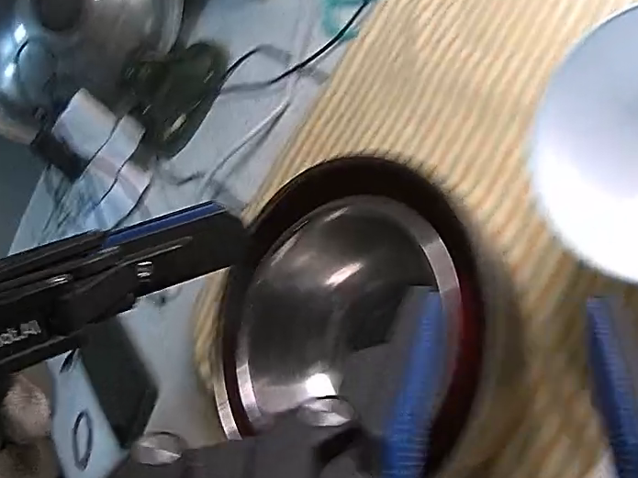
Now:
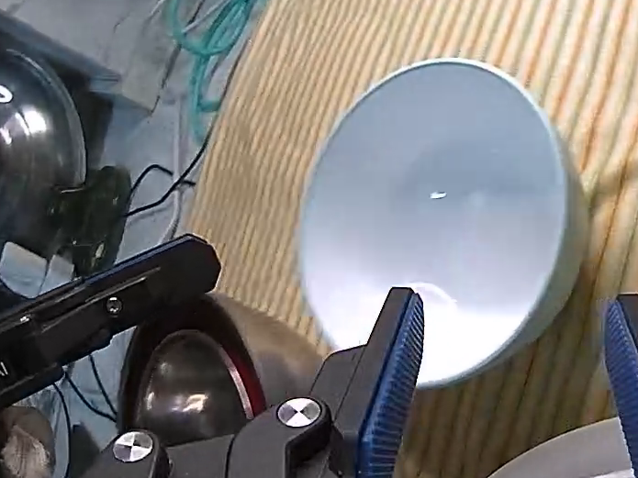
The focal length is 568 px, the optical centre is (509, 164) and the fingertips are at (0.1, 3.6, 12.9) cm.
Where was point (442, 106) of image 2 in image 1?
out of view
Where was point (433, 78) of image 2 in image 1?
out of view
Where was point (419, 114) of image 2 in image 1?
out of view
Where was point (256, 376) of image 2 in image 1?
[475, 250]
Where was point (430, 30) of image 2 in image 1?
out of view
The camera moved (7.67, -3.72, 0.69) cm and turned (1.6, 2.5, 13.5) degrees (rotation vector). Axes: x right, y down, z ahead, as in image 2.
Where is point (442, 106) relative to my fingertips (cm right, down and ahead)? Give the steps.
Match in image 1: out of view, so can't triangulate
Depth ≈ 20.0 cm
Right of the camera = (x − centre x) × depth ÷ focal length = (442 − 509) × 20.0 ÷ 568 = -2.4 cm
Down from the camera = (y − centre y) × depth ÷ focal length = (106 − 164) × 20.0 ÷ 568 = -2.0 cm
From the fingertips = (right, down, depth) − fingertips = (-2.4, -2.0, 20.0) − (0.1, 3.6, 12.9) = (-2.5, -5.6, 7.1) cm
If I closed now, would that point be between the fingertips? no
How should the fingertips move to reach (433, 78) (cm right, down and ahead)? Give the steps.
Match in image 1: out of view, so can't triangulate
Depth ≈ 19.5 cm
Right of the camera = (x − centre x) × depth ÷ focal length = (433 − 509) × 19.5 ÷ 568 = -2.6 cm
Down from the camera = (y − centre y) × depth ÷ focal length = (78 − 164) × 19.5 ÷ 568 = -3.0 cm
From the fingertips = (right, down, depth) − fingertips = (-2.6, -3.0, 19.5) − (0.1, 3.6, 12.9) = (-2.7, -6.6, 6.6) cm
If I closed now, would that point be between the fingertips? no
